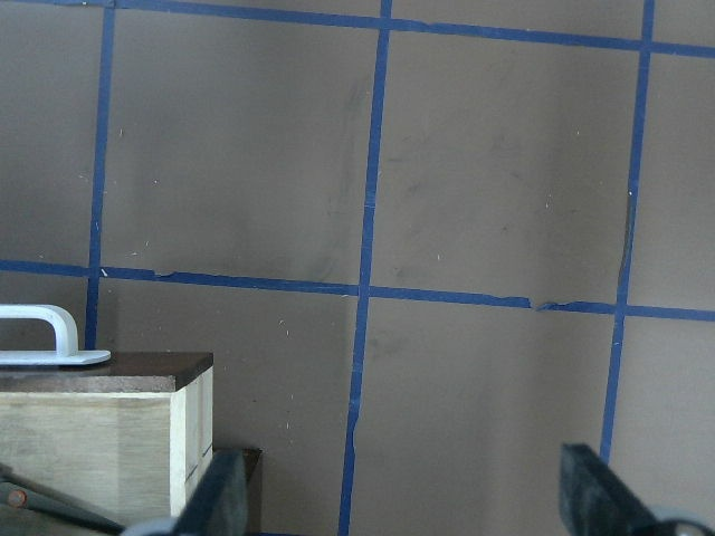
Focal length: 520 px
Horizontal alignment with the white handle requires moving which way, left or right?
left
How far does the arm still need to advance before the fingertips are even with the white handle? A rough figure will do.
0.19 m
